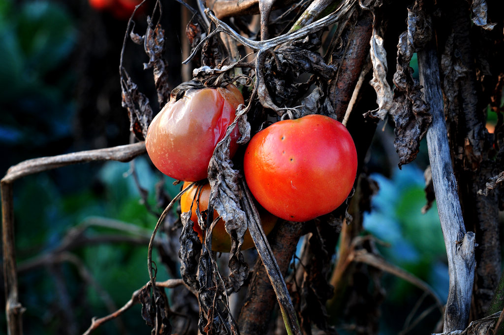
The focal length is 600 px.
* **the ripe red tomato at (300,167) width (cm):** 7.0
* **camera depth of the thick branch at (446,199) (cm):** 39.7
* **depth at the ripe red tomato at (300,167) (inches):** 14.3
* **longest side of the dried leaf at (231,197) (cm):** 11.6
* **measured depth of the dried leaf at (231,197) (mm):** 380
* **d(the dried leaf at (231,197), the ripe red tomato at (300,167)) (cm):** 5.0
